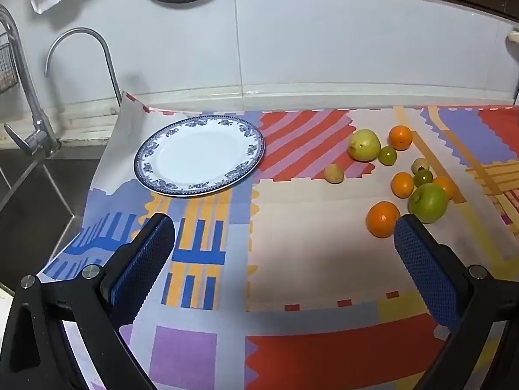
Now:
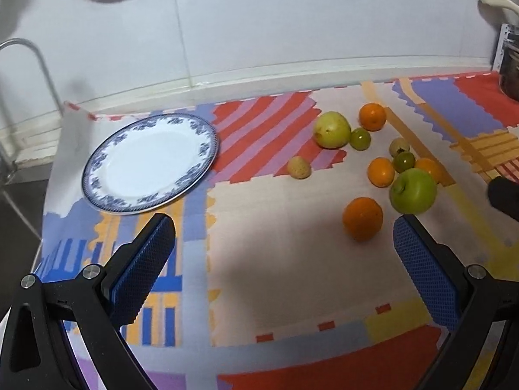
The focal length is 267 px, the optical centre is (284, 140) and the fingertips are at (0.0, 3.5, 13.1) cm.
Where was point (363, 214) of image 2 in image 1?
[384, 216]
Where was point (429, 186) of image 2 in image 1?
[441, 199]
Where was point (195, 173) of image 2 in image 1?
[243, 169]
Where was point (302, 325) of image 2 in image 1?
[325, 300]
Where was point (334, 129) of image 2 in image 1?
[366, 144]
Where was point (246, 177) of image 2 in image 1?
[287, 177]
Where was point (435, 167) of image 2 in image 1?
[449, 185]
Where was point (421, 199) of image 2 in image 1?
[432, 209]
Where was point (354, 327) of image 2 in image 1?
[367, 307]
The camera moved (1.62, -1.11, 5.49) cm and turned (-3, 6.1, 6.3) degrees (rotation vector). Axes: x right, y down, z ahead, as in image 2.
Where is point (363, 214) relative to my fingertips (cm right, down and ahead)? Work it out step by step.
Match in image 1: (384, 216)
Lens distortion: small
Without the rotation = (384, 216) rotated by (3, -6.1, -6.3) degrees = (358, 189)
Parallax in y = 189 - 214 = -25 px
Pixels from centre = 189 - 140 = 49 px
Depth = (focal length · move down - pixels from centre · move ahead) / parallax = (267 · (-1.11) - 49 · 5.49) / (-25) = (-296.37 - 269.01) / (-25) = -565.38 / (-25) = 22.6 cm
Right of the camera ≈ 7.2 cm
Down from the camera ≈ 6.7 cm
From the fingertips = (right, down, depth) - fingertips = (7.2, 6.7, 22.6) - (0.0, 3.5, 13.1) = (7.2, 3.2, 9.5) cm
If I closed now, would that point be between the fingertips? no
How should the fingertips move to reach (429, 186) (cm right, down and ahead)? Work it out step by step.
Match in image 1: (441, 199)
Lens distortion: too large to triangulate
Depth by eye ≈ 23.8 cm
Right of the camera ≈ 14.7 cm
Down from the camera ≈ 4.6 cm
From the fingertips = (right, down, depth) - fingertips = (14.7, 4.6, 23.8) - (0.0, 3.5, 13.1) = (14.7, 1.1, 10.7) cm
If I closed now, would that point be between the fingertips? no
